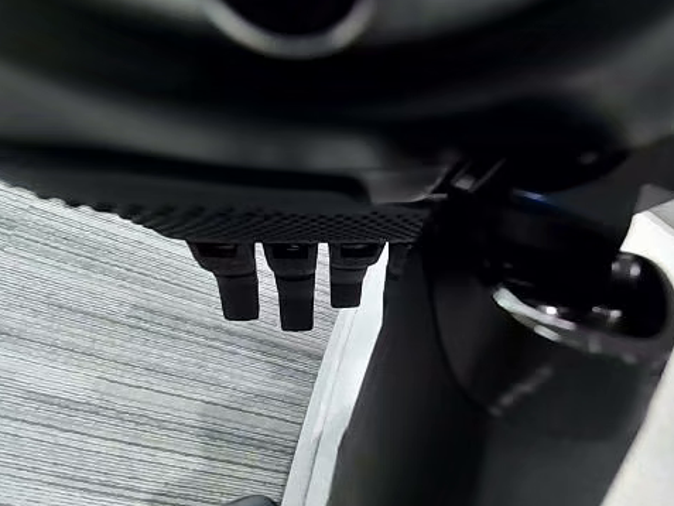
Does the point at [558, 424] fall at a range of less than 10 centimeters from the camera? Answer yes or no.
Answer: Yes.
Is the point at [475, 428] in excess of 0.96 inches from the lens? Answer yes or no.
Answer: Yes.
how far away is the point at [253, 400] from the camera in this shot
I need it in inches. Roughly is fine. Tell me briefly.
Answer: The point at [253, 400] appears at a camera distance of 24 inches.
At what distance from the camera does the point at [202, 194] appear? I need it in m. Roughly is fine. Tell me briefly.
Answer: The camera sees the point at [202, 194] at a depth of 0.07 meters.
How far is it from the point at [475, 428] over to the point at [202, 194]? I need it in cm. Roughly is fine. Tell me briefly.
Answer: The distance separating the point at [475, 428] and the point at [202, 194] is roughly 5 centimeters.
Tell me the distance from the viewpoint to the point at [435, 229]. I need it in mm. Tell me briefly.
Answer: From where the picture was taken, the point at [435, 229] is about 69 millimeters away.
